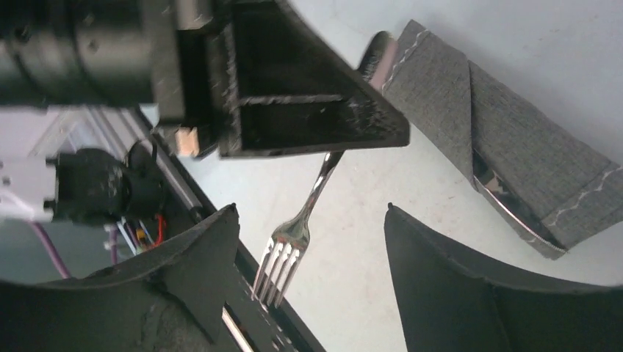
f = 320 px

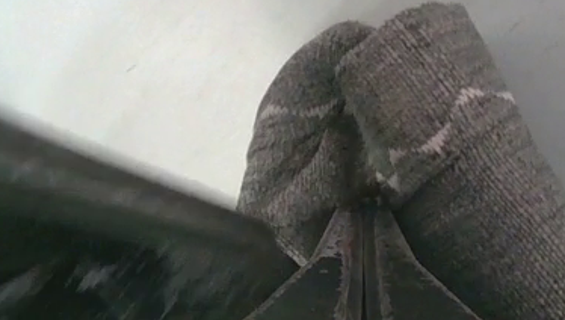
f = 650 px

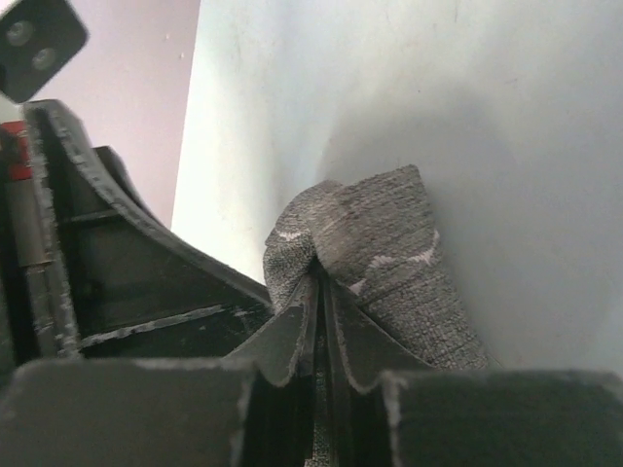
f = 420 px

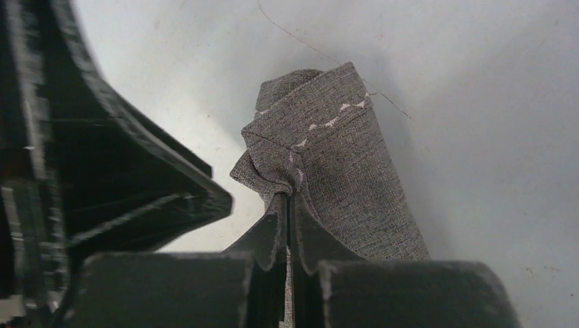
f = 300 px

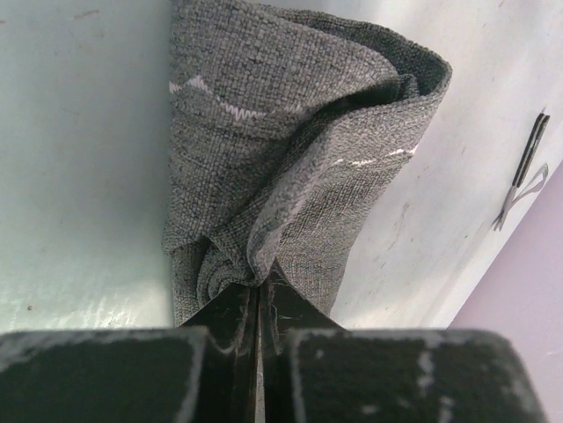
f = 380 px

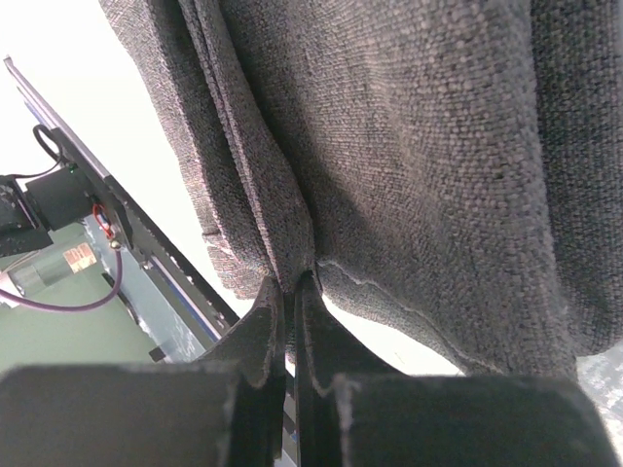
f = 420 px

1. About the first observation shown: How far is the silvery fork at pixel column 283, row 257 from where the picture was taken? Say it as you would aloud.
one hundred eighty-nine millimetres
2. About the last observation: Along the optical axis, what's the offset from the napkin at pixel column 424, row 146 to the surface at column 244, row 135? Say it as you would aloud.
forty millimetres
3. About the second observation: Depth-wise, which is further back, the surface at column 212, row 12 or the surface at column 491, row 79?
the surface at column 212, row 12
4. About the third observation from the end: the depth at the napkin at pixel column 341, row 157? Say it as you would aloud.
one hundred fifty-four millimetres
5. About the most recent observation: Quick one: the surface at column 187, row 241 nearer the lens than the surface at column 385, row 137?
no
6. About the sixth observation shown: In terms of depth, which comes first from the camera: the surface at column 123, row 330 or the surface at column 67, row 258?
the surface at column 67, row 258
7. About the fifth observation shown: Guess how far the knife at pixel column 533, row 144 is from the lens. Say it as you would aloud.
four hundred twenty-nine millimetres
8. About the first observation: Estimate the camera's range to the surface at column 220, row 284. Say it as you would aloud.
one hundred sixteen millimetres
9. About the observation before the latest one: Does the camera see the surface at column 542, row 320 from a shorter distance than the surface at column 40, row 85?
no
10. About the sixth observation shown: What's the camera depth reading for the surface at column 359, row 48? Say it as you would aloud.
eighty-seven millimetres
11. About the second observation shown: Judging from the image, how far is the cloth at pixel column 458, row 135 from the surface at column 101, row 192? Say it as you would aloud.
fifty-eight millimetres
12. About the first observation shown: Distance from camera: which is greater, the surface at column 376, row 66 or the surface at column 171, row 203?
the surface at column 171, row 203
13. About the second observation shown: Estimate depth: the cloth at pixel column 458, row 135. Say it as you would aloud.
one hundred eleven millimetres
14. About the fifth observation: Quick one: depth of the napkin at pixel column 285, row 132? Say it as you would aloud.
ninety-eight millimetres
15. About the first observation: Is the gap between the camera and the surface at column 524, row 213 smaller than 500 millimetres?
yes
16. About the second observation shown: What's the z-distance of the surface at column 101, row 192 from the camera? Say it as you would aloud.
ninety-four millimetres
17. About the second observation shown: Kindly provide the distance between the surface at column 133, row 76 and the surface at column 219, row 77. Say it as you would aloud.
forty-eight millimetres
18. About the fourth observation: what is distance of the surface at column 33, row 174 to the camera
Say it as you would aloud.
eighty millimetres
